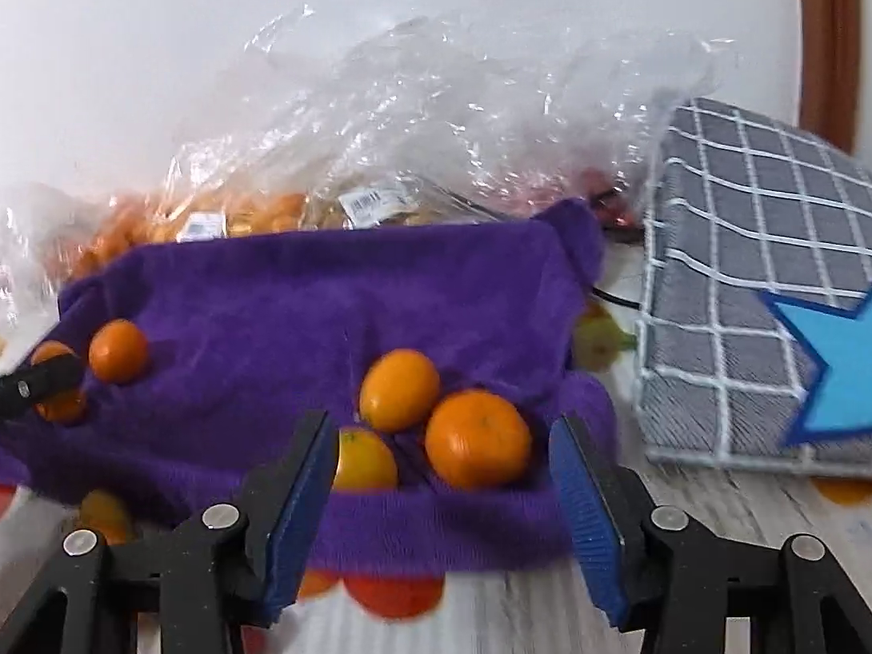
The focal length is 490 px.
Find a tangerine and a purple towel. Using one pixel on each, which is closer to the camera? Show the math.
Tangerine: at (474, 439), depth ≈ 17.5 cm
Purple towel: at (262, 331), depth ≈ 29.5 cm
Compare the depths: 17.5 < 29.5
Closer to the camera: tangerine
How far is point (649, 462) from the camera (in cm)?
18.9
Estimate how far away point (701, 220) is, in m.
0.270
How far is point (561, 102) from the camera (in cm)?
30.7
